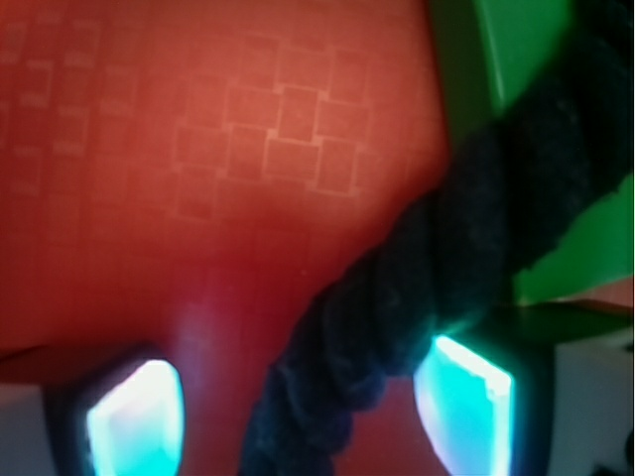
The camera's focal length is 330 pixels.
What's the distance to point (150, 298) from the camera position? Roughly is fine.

It's about 6 cm away.

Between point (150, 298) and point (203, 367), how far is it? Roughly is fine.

The distance is about 2 cm.

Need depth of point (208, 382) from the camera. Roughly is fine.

About 7 cm.

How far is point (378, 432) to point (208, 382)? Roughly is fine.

Just about 4 cm.

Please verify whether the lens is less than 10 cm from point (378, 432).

Yes

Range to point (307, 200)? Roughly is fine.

I'd say 7 cm.

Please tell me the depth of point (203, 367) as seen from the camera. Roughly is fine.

Somewhere near 7 cm.

